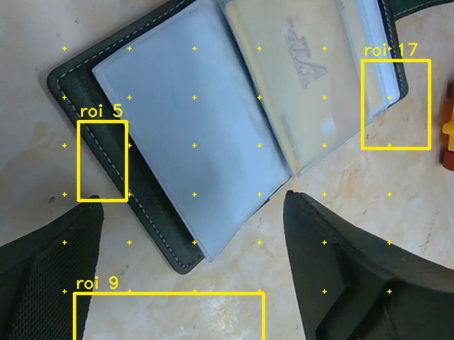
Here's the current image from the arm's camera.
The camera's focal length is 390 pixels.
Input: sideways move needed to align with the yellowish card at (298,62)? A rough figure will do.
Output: right: 4 cm
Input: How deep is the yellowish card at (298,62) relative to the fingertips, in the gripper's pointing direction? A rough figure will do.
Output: 6 cm
